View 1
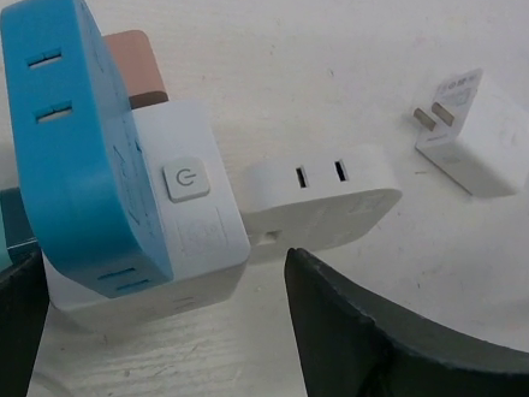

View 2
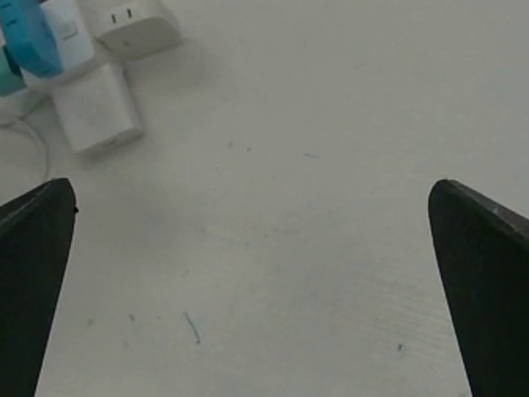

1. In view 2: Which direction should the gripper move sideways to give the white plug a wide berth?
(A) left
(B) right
B
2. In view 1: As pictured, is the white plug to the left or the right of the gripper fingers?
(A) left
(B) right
B
